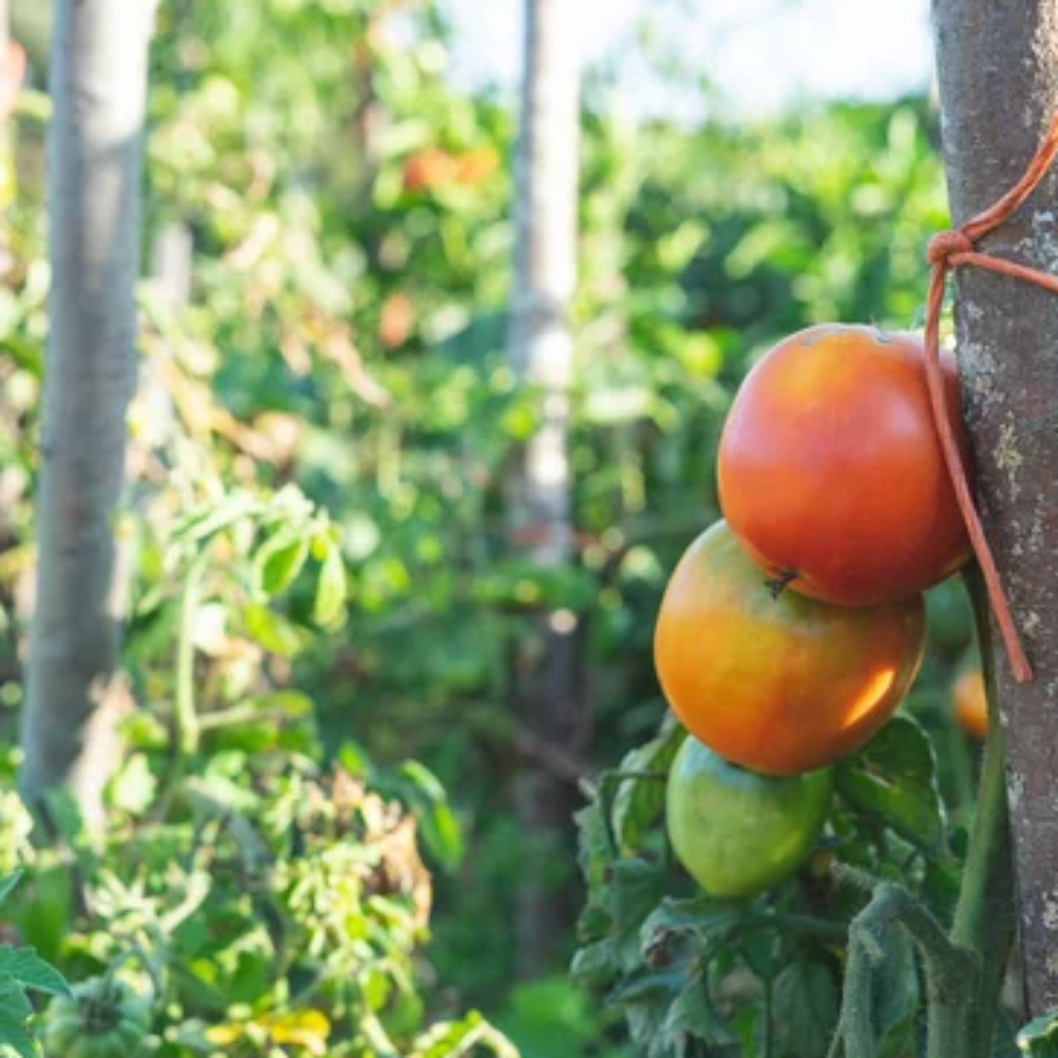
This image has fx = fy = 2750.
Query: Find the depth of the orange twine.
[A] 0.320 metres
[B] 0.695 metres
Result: B
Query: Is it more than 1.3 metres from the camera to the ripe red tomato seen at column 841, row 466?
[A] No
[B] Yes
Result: A
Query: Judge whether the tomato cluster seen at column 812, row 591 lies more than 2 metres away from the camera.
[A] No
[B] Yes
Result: A
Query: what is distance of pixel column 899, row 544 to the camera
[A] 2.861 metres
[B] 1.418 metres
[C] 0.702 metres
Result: C
